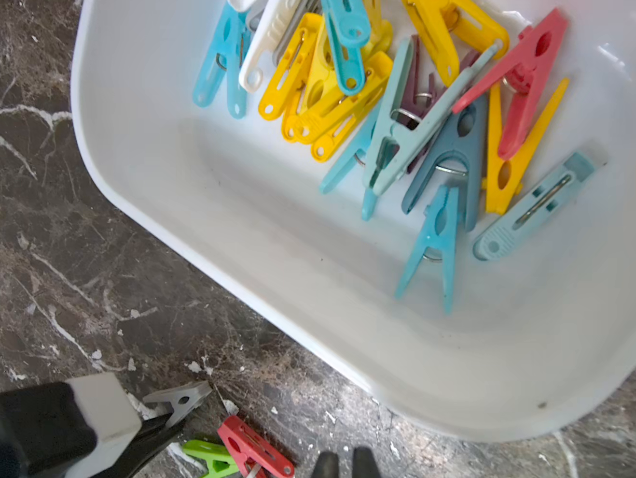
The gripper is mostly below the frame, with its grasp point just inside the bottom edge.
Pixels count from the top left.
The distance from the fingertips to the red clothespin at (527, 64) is 152 mm.
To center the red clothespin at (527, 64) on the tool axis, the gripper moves 71 mm to the right and 103 mm up.
